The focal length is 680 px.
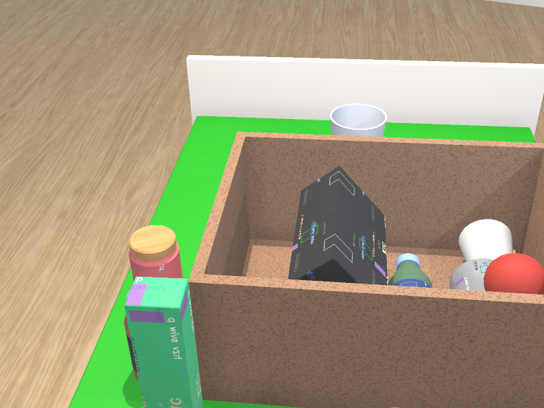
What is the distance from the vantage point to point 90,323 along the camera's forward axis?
183.5cm

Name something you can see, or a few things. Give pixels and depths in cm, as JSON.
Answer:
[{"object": "box", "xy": [338, 234], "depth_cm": 70.0}]

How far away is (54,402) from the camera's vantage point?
1.619 m

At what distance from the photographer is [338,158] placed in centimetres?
88.6

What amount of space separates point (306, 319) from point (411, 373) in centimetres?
12.5

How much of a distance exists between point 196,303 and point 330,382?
0.166m

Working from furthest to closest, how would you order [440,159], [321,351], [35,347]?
[35,347] > [440,159] > [321,351]

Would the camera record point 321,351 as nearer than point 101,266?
Yes

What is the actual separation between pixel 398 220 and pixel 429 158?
4.10 inches

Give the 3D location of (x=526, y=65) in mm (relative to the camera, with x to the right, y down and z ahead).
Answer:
(445, -242, 1189)

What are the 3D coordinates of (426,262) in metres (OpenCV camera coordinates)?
(0.210, 0.079, 0.927)

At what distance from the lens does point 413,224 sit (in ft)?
3.055

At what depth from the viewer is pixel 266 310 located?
659 mm

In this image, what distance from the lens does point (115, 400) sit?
749 millimetres

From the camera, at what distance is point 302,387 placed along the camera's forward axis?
71.6cm

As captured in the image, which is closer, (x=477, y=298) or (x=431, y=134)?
(x=477, y=298)

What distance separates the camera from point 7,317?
6.098 feet

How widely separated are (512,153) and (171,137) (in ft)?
6.435
